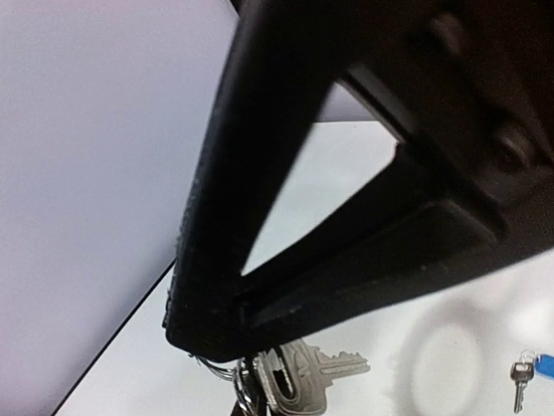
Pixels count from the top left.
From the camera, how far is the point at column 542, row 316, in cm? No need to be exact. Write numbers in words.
Twenty-eight centimetres.

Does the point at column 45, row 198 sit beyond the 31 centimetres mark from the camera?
Yes.

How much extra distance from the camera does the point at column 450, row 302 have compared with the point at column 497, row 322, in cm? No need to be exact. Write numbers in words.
Five centimetres.

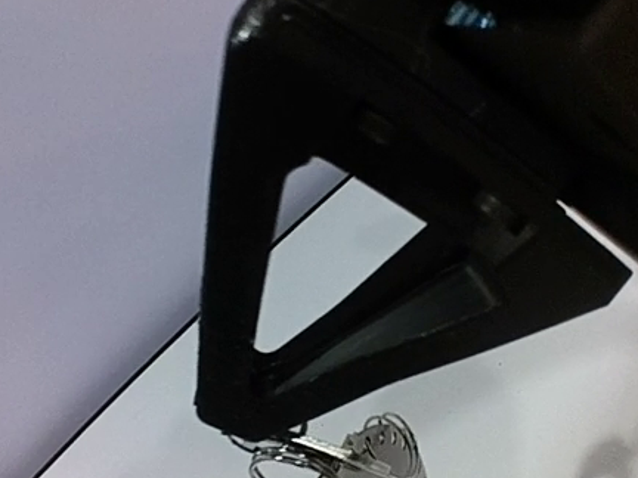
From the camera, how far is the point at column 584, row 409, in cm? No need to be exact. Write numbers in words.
Thirty-four centimetres.

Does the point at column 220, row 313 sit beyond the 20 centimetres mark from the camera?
No.

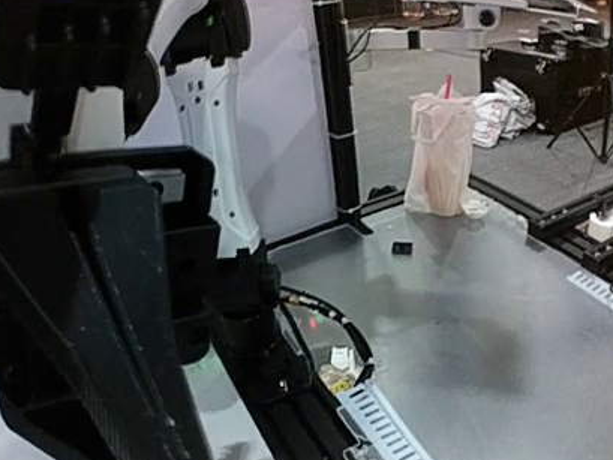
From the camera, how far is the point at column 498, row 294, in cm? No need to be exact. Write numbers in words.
Sixty-three centimetres.

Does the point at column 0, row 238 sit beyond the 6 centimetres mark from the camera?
Yes.

